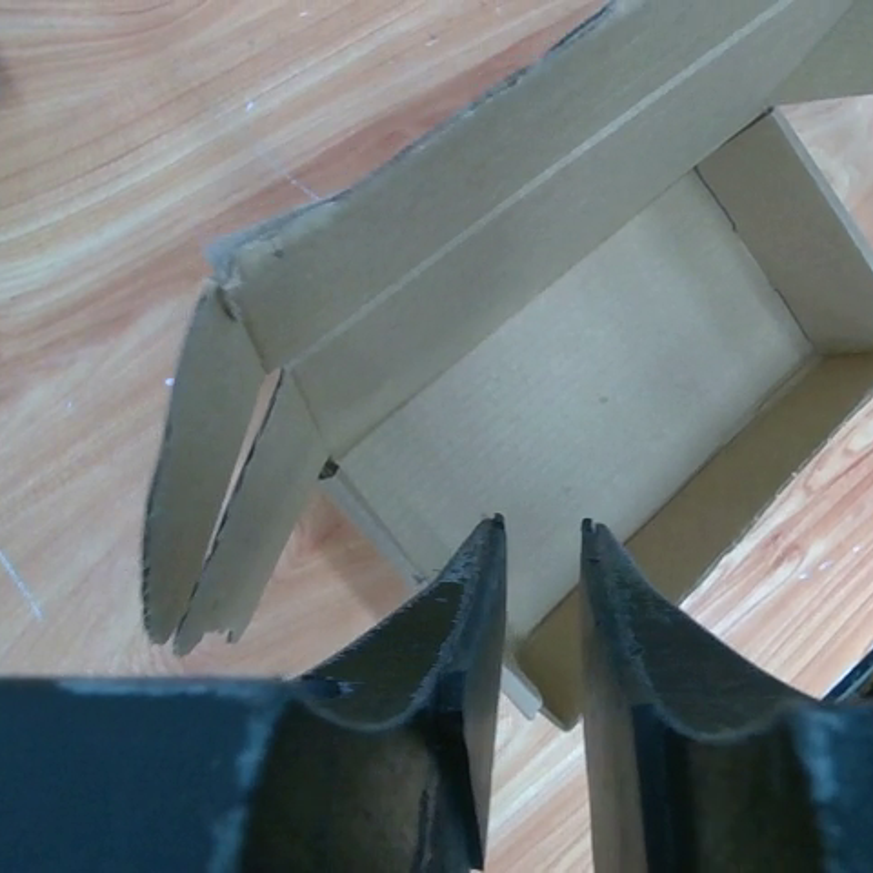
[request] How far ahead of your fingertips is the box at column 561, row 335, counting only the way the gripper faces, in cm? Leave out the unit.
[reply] 12.3
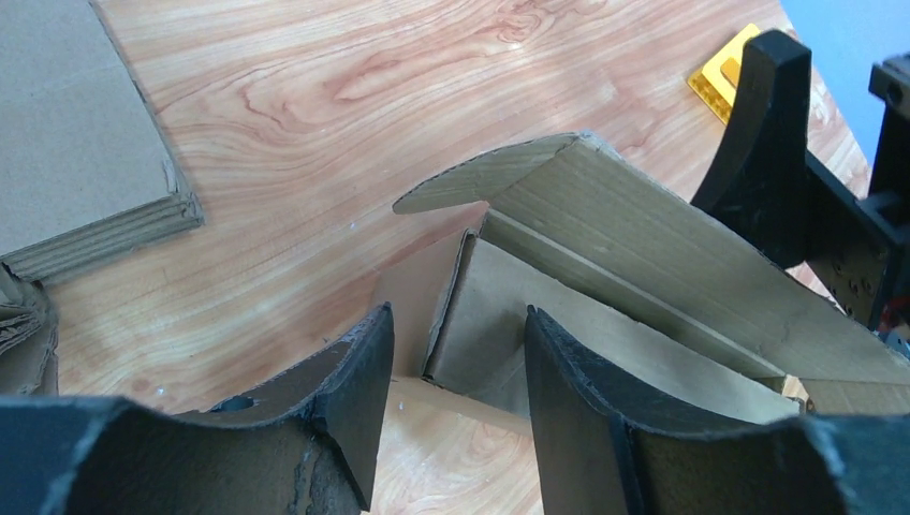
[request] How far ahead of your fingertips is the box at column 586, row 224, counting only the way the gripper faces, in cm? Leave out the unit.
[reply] 1.5
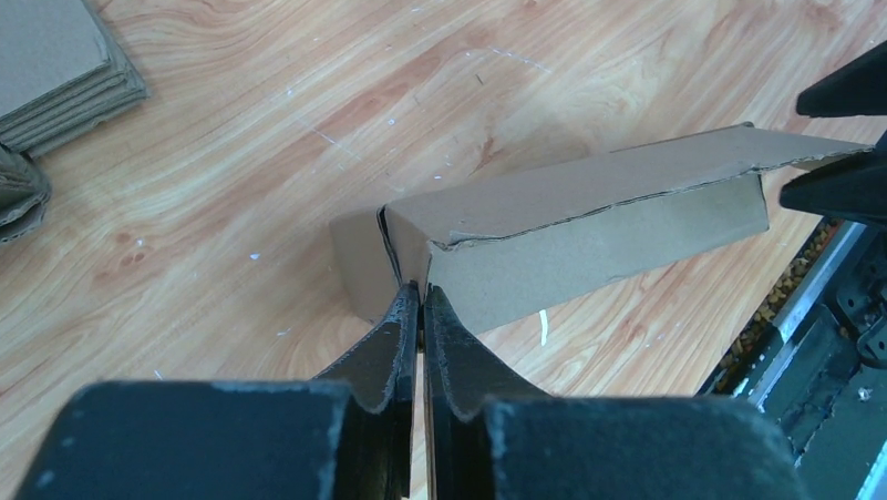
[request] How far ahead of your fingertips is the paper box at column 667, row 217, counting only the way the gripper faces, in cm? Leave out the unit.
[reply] 4.2
